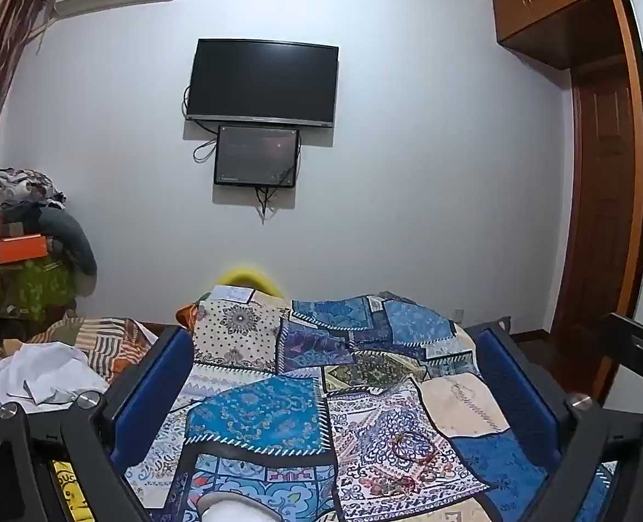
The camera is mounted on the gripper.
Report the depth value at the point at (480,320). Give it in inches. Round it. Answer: I'd say 80 inches.
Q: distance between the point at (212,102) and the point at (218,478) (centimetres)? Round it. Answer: About 156 centimetres, straight-line.
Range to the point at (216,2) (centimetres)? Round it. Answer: Close to 138 centimetres.
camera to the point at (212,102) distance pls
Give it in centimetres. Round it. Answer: Looks like 145 centimetres.
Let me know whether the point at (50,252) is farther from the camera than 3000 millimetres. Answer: No.
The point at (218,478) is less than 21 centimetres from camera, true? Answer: No.
